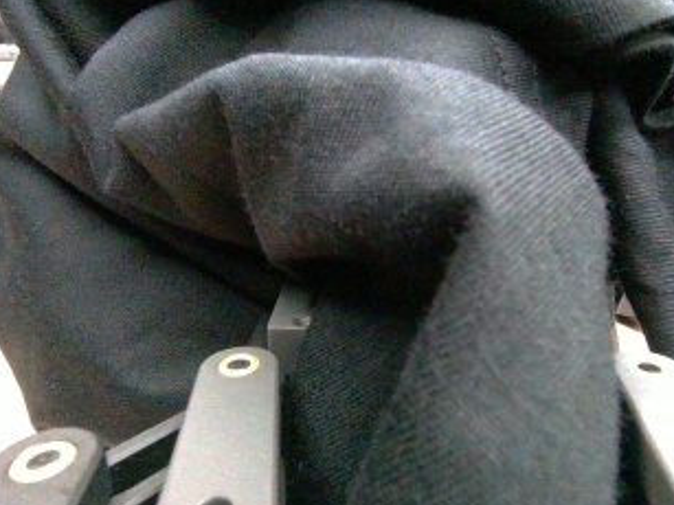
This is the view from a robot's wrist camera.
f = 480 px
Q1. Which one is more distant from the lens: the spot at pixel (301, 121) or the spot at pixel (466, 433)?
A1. The spot at pixel (301, 121).

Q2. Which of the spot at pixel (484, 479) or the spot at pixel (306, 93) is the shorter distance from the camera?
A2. The spot at pixel (484, 479).

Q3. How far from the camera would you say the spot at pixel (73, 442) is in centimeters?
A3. 6.4 cm.

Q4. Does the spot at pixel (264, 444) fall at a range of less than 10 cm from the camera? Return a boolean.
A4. True

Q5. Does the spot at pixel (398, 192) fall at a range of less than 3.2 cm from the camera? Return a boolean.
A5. False

